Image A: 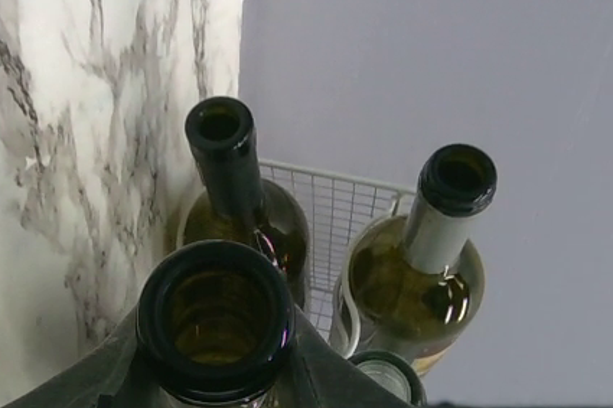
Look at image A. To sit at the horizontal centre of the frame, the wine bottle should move left.
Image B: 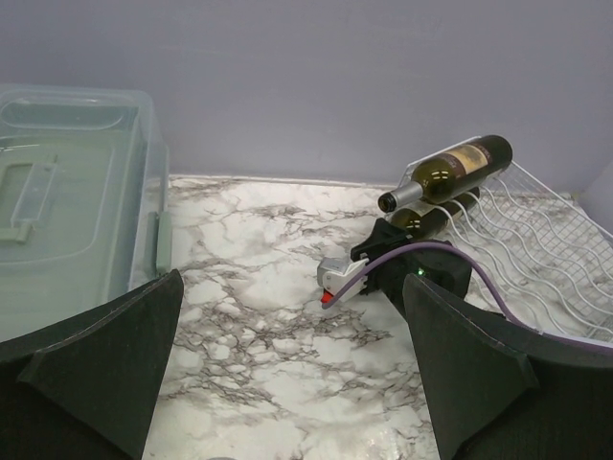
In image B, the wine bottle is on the right.
